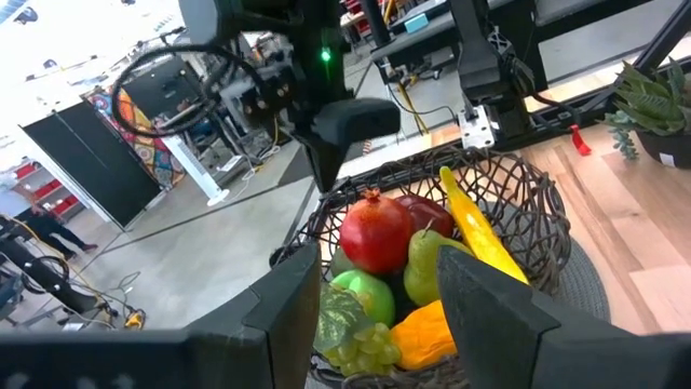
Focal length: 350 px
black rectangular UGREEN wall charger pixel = Not in view.
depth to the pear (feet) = 1.1
